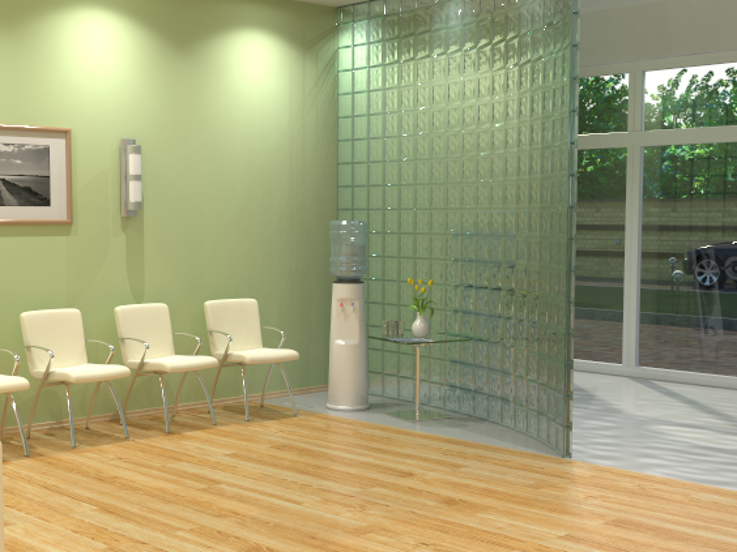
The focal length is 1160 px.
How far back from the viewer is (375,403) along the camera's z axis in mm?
9527

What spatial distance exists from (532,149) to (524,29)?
2.81ft

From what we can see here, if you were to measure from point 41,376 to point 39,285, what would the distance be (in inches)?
29.2

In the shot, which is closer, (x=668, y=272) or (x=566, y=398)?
(x=566, y=398)

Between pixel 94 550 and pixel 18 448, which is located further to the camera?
pixel 18 448

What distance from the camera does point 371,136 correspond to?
9882 mm

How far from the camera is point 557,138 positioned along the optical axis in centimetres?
762

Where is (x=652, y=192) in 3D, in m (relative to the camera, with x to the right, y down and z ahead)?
(2.67, -0.78, 11.05)

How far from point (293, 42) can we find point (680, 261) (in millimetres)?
4102

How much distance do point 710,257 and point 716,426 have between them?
8.01 ft

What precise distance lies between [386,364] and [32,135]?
352 centimetres

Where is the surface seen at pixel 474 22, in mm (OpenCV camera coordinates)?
(795, -1898, 8802)

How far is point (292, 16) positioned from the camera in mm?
9794

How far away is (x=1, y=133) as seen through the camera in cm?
796

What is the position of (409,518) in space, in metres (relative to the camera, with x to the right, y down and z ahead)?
(0.21, 1.24, 5.91)

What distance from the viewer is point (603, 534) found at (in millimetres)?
5660

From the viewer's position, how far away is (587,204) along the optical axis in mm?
11569

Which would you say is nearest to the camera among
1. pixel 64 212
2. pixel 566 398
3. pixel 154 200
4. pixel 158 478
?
pixel 158 478

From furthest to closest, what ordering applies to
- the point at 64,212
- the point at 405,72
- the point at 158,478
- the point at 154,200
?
the point at 405,72, the point at 154,200, the point at 64,212, the point at 158,478

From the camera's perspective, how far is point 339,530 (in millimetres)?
5670

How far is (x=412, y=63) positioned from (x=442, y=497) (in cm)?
428

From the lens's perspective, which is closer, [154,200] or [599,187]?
[154,200]

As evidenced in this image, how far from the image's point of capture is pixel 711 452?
767 cm
